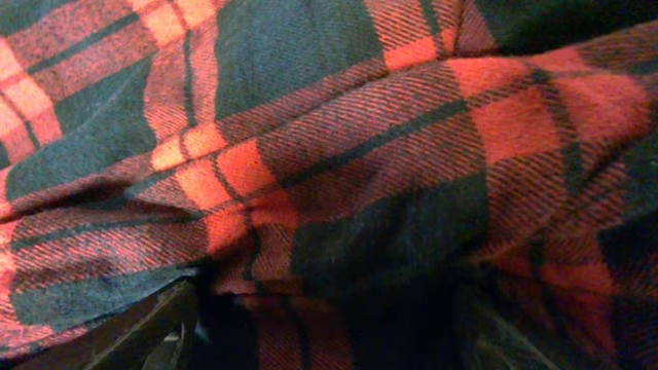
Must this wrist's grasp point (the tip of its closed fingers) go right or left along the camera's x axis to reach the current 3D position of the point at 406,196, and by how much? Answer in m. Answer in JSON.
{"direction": "right", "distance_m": 0.019}

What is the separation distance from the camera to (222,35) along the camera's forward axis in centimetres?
9.8

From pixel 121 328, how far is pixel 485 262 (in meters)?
0.082

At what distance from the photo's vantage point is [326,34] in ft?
0.278

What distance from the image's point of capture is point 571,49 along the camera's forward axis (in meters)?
0.074

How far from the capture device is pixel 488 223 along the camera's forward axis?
0.239ft

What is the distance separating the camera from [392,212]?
0.079 metres

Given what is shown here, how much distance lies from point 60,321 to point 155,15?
9.8cm

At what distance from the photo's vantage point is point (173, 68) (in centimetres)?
10.3

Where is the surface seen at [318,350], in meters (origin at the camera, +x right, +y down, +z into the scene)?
(-0.002, 0.045, 0.090)

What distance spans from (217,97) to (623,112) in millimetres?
95

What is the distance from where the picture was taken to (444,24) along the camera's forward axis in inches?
3.11

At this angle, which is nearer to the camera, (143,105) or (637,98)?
(637,98)

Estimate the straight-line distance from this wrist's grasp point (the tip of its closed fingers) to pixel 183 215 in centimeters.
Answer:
4.8

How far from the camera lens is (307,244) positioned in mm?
88

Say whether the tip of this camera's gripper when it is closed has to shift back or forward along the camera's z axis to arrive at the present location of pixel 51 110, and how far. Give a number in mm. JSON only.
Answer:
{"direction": "forward", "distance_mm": 23}

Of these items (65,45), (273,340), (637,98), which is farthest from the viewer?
(65,45)

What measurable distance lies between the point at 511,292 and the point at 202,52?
108 millimetres

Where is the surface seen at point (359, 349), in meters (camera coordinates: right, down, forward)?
(0.009, 0.045, 0.090)

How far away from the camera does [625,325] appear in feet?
0.228

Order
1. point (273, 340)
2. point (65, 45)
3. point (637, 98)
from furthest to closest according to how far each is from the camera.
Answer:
point (65, 45) → point (273, 340) → point (637, 98)

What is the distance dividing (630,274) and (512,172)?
0.031 meters

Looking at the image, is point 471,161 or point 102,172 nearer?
point 471,161

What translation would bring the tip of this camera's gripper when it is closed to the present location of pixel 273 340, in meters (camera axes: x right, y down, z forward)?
(-0.014, 0.009, -0.003)

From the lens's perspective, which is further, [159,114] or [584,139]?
[159,114]

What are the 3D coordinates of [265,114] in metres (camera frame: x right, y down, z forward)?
(-0.016, -0.018, 0.088)

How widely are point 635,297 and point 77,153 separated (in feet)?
0.495
